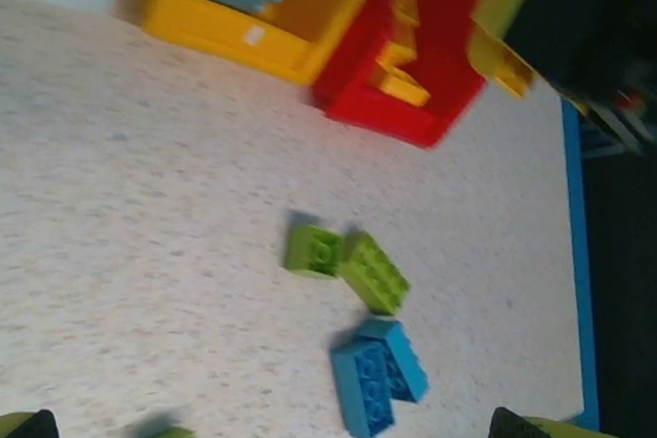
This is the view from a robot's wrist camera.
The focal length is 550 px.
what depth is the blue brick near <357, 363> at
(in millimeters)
388 millimeters
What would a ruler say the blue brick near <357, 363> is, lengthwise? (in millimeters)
71 millimeters
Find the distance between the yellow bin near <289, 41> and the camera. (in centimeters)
33.5 centimeters
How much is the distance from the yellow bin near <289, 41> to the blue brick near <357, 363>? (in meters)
0.223 meters
